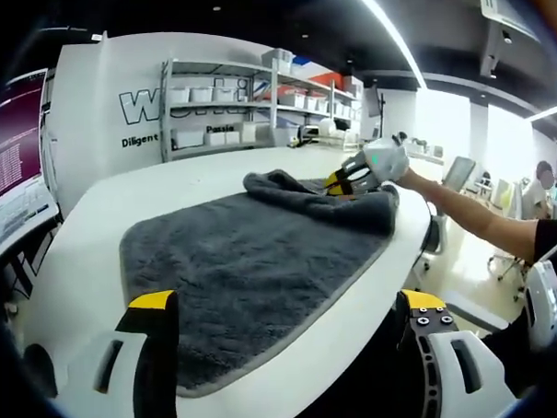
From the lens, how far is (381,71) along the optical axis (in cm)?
377.9

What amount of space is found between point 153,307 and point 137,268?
0.563ft

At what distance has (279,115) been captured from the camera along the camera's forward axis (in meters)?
3.42

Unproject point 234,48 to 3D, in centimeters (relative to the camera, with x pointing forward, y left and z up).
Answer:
(235.8, 76.5, 265.6)

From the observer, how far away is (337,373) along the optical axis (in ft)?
0.35

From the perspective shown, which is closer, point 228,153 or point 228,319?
point 228,319

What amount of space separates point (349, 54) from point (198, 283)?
479.9 centimetres

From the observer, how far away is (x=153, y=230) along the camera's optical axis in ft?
0.94

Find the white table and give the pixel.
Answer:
[98,219]

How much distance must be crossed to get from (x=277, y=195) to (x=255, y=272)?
203 mm

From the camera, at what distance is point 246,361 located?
114 millimetres

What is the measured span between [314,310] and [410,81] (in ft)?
22.16

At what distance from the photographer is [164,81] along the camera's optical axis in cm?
187.2

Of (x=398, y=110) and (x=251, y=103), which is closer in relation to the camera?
(x=251, y=103)

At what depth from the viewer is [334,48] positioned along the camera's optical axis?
284.2 centimetres

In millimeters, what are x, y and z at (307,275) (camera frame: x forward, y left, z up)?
(205, -32, -74)

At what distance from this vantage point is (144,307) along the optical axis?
7.5cm

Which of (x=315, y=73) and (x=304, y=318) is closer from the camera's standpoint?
(x=304, y=318)
